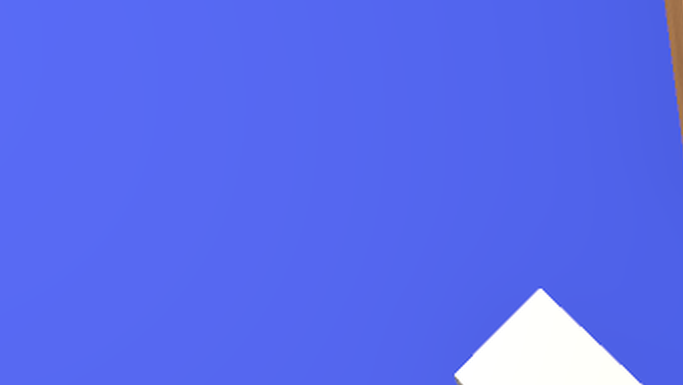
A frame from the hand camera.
What is the true 3D distance from the spot at pixel x=637, y=207 to the block at x=551, y=381?
59 mm
Give me the range from the camera to the spot at pixel x=35, y=35.
I'd estimate 296 mm.
Depth estimate for the block at x=551, y=381, please.
223 mm or so.
From where this photo was taken, how far away is the spot at pixel x=637, y=207?
Depth: 253 mm.
How far into the scene is the spot at pixel x=459, y=241, counting from the camera?
That's 258 mm.
Depth of the spot at pixel x=505, y=371 from the viewer?
It's roughly 226 mm from the lens.
Calculate the distance from the spot at pixel x=35, y=35 to the spot at pixel x=87, y=7.
17 mm or so.
what depth is the spot at pixel x=183, y=295 at
265 mm or so.
